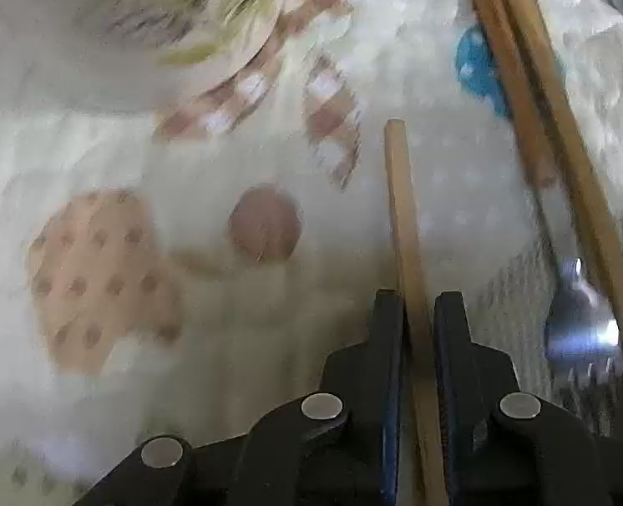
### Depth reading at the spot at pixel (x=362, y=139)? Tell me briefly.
Approximately 14.4 centimetres.

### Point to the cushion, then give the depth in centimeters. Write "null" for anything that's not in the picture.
null

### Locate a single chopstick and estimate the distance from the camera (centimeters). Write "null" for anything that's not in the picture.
(x=407, y=218), 13.8 centimetres

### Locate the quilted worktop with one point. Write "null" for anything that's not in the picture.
(x=104, y=176)

